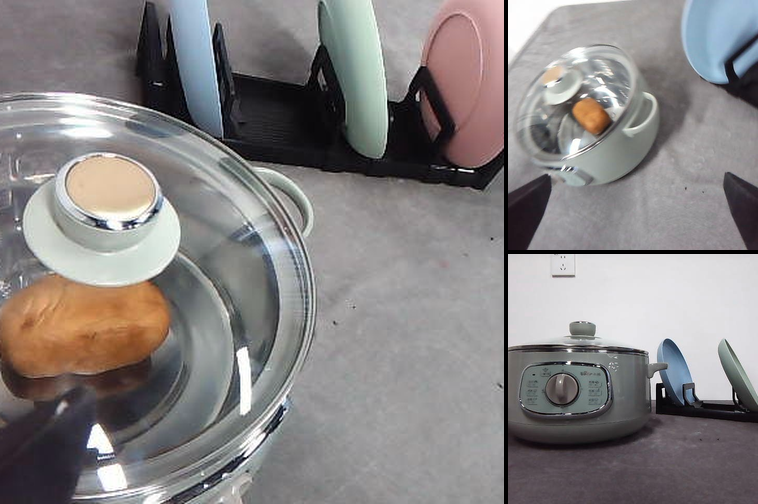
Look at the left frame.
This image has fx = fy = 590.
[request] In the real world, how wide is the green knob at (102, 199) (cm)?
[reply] 6.1 centimetres wide.
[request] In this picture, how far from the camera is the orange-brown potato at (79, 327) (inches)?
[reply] Approximately 12.9 inches.
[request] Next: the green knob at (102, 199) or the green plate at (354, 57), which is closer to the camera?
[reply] Pretty sure it's the green knob.
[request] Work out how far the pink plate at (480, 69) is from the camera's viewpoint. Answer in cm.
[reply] It's about 56.9 centimetres away.
